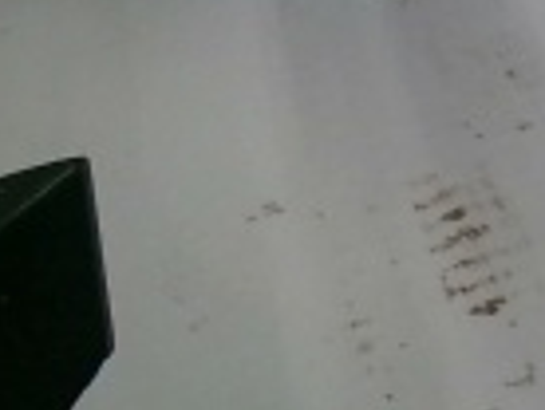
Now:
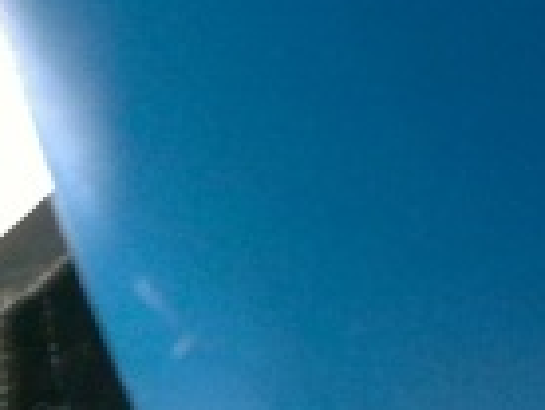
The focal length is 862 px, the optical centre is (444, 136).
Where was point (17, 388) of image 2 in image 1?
on the gripper
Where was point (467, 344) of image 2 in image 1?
out of view
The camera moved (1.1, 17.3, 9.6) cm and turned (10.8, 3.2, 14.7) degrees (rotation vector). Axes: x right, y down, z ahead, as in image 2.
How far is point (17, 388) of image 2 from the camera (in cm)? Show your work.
In image 1: it moves with the camera, so can't triangulate
Depth by eye ≈ 6.7 cm
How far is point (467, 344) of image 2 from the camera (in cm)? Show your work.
In image 1: out of view, so can't triangulate
Depth by eye ≈ 5.3 cm
